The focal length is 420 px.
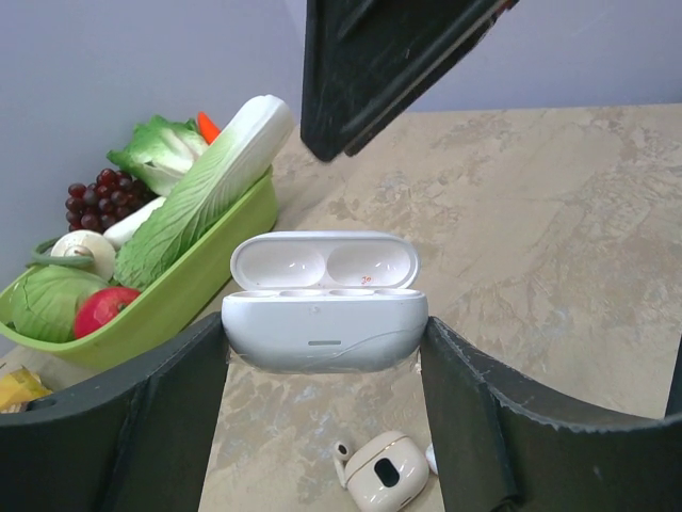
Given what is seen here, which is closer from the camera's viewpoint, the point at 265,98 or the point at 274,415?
the point at 274,415

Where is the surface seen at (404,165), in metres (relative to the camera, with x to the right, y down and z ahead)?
(0.083, -0.137, 0.608)

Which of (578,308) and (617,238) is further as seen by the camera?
(617,238)

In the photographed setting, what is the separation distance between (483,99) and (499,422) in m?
0.717

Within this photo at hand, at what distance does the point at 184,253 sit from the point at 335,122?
400mm

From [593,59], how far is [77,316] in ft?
2.361

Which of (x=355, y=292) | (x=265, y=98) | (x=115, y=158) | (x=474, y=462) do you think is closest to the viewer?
(x=474, y=462)

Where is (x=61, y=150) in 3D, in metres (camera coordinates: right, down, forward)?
(-0.402, -0.152, 0.576)

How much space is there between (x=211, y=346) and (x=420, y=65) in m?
0.099

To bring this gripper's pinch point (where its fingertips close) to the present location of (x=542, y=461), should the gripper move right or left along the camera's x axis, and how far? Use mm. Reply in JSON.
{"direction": "right", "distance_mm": 35}

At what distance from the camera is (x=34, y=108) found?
54.5cm

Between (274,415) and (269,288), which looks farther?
(274,415)

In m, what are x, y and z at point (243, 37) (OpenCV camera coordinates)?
(-0.192, -0.407, 0.757)

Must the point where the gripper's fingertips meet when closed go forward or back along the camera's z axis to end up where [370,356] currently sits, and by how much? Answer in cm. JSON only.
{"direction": "back", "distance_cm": 2.0}

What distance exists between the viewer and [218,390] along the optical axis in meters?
0.130

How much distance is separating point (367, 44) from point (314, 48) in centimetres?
1.5

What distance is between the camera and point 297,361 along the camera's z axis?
0.128 m

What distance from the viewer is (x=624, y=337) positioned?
307 millimetres

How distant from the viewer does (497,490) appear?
2.87 inches

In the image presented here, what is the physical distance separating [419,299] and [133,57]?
68.3 cm

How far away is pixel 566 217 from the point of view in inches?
16.59

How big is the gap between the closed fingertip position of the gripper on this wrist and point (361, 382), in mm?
218

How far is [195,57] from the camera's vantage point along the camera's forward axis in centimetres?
69.6

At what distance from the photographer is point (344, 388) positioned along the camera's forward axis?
35.2cm

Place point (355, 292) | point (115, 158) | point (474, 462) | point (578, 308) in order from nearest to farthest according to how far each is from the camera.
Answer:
1. point (474, 462)
2. point (355, 292)
3. point (578, 308)
4. point (115, 158)

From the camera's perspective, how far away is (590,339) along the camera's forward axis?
0.314 m

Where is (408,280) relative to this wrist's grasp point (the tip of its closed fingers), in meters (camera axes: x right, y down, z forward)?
(0.030, -0.017, -0.002)
